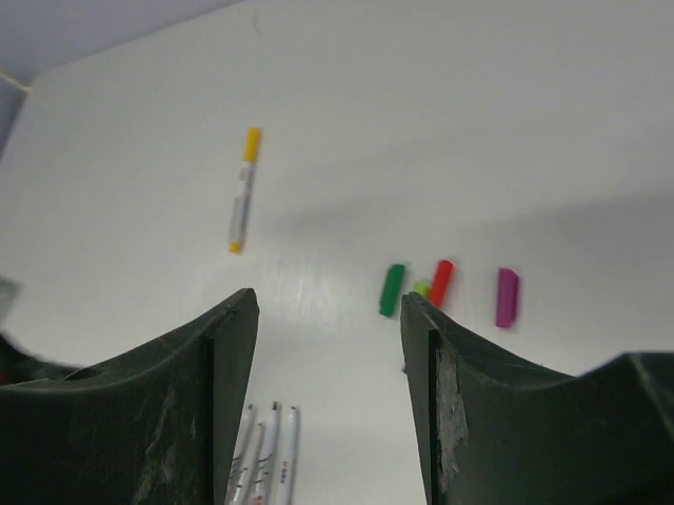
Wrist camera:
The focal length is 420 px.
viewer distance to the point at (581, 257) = 29 cm
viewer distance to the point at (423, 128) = 37 cm
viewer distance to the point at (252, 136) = 45 cm
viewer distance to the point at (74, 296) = 48 cm
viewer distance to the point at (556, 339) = 27 cm
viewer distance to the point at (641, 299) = 26 cm
